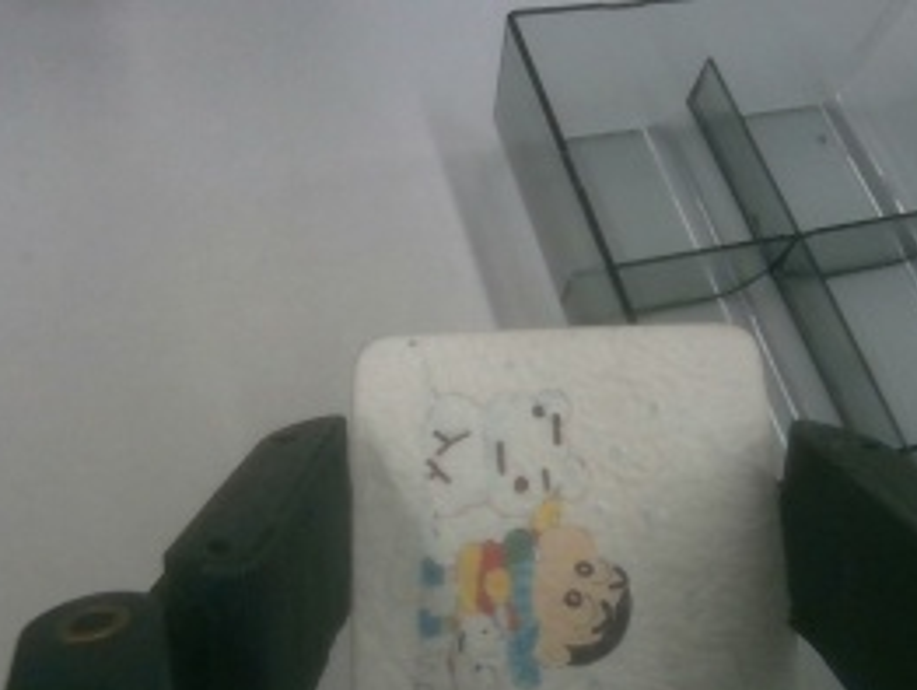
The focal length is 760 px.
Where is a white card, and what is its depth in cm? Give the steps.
Location: (568, 614)
Opposite edges: (355, 553), (779, 536)
Size in the image = √((779 - 355)² + (553 - 536)²) = 424 px
Actual size ≈ 5.1 cm
Distance from the camera = focal length × actual size / size in the image = 760 × 5.1 / 424 = 9.1 cm
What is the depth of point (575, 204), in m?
0.163
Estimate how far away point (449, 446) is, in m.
0.092
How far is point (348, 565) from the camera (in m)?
0.091
